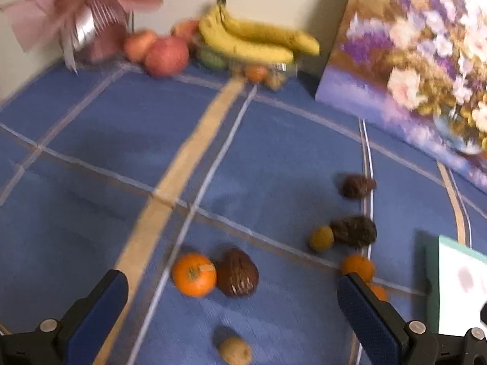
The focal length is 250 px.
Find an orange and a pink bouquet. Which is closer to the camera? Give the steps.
Orange: at (193, 271), depth ≈ 18.9 cm
Pink bouquet: at (90, 12), depth ≈ 25.2 cm
Comparison: 18.9 < 25.2
Closer: orange
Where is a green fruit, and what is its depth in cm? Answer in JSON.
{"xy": [213, 62], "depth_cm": 39.3}
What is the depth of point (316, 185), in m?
0.292
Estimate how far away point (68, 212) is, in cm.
22.6
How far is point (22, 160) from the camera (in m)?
0.251
